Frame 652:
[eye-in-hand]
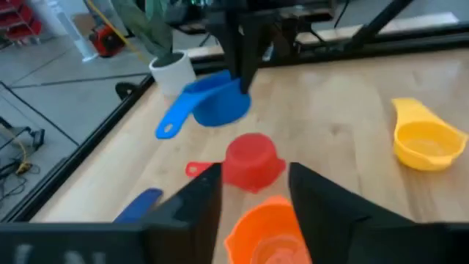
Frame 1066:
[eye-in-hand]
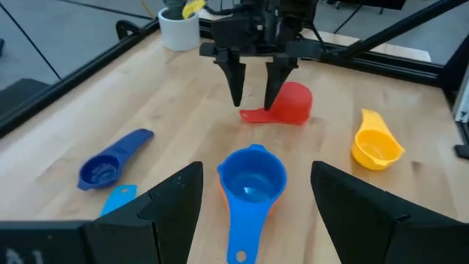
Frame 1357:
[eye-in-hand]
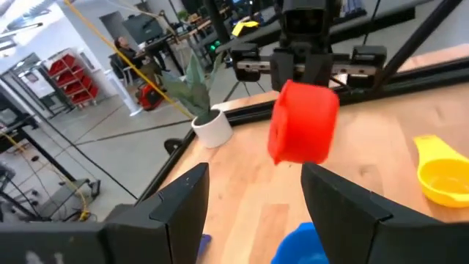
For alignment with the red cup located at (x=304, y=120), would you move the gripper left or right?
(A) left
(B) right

(B)

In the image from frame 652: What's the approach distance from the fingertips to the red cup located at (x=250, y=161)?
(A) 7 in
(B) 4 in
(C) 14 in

(A)

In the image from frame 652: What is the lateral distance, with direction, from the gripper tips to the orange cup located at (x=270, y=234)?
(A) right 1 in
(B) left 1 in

(A)

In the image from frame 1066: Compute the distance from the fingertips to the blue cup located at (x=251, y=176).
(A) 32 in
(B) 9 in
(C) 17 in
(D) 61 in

(B)

